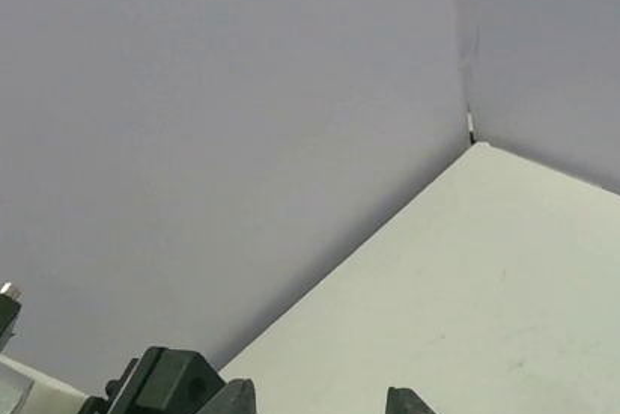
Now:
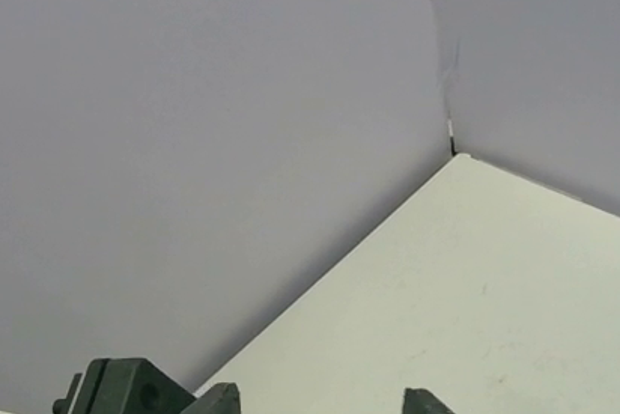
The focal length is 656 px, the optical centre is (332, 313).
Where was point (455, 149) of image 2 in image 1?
[474, 138]
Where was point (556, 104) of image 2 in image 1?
[576, 89]
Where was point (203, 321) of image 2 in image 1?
[223, 305]
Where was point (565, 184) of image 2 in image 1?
[584, 171]
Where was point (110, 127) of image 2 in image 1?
[133, 107]
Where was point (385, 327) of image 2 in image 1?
[404, 312]
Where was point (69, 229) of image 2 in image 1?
[93, 209]
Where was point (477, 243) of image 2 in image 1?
[496, 229]
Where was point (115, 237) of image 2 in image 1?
[137, 218]
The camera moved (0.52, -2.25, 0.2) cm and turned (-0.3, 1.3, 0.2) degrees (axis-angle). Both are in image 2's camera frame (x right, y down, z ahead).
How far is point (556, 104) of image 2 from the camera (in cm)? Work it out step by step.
Same point in image 1: (576, 89)
Lens distortion: small
Corrected for the turn = (576, 89) rotated by (0.3, -1.3, -0.2) degrees = (559, 86)
Shift in y = 86 - 104 = -18 px
Pixels from centre = 86 - 313 = -227 px
Depth = (focal length * move down - pixels from centre * move ahead) / shift = (656 * (-2.25) - (-227) * 0.2) / (-18) = (-1476 - (-45.4)) / (-18) = -1430.6 / (-18) = 79.5 cm
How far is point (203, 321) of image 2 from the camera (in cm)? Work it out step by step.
Same point in image 1: (223, 305)
Lens distortion: small
Corrected for the turn = (223, 305) rotated by (0.3, -1.3, -0.2) degrees = (208, 302)
Shift in y = 302 - 321 = -19 px
Pixels from centre = 302 - 313 = -11 px
Depth = (focal length * move down - pixels from centre * move ahead) / shift = (656 * (-2.25) - (-11) * 0.2) / (-19) = (-1476 - (-2.2)) / (-19) = -1473.8 / (-19) = 77.6 cm
